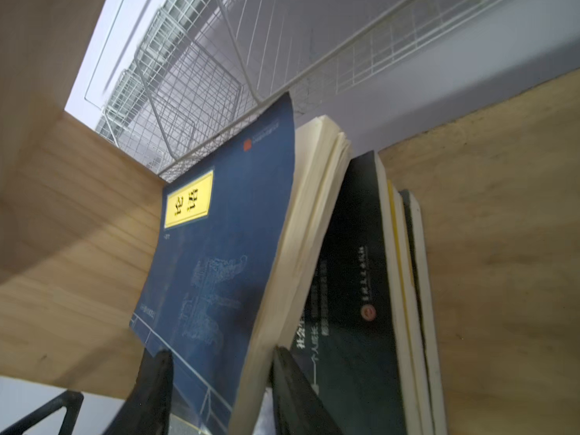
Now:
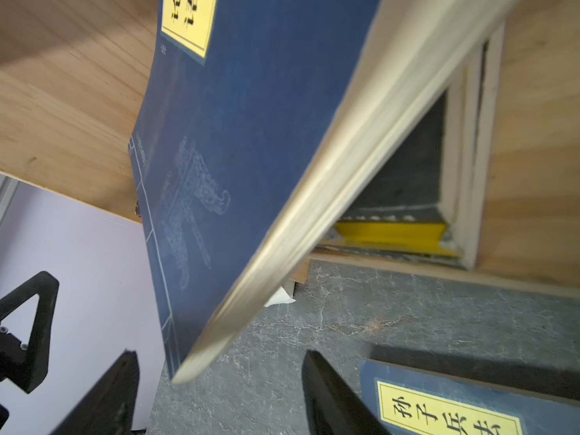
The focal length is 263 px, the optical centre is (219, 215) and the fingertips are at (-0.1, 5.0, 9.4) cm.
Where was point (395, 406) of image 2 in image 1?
out of view
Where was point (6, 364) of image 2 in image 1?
out of view
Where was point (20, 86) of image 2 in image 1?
[40, 287]
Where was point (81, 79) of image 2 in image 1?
[91, 267]
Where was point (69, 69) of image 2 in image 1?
[84, 262]
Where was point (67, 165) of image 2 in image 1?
[71, 355]
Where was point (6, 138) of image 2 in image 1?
[21, 342]
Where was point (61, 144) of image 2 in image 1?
[68, 334]
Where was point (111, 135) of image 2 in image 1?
[117, 316]
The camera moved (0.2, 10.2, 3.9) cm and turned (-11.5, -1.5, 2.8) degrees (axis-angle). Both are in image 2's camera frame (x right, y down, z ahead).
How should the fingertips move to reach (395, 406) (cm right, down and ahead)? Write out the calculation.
In image 1: out of view, so can't triangulate
Depth by eye ≈ 23.7 cm
Right of the camera ≈ 15.9 cm
Down from the camera ≈ 16.2 cm
Offset = (right, down, depth) - fingertips = (15.9, 16.2, 23.7) - (-0.1, 5.0, 9.4) = (16.0, 11.2, 14.3) cm
Between the fingers? no
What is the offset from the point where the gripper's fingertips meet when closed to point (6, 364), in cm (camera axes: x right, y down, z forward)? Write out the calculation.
In image 1: out of view, so can't triangulate
Depth by eye ≈ 18.5 cm
Right of the camera ≈ -15.1 cm
Down from the camera ≈ 9.8 cm
Offset = (right, down, depth) - fingertips = (-15.1, 9.8, 18.5) - (-0.1, 5.0, 9.4) = (-15.0, 4.8, 9.1) cm
Between the fingers? no
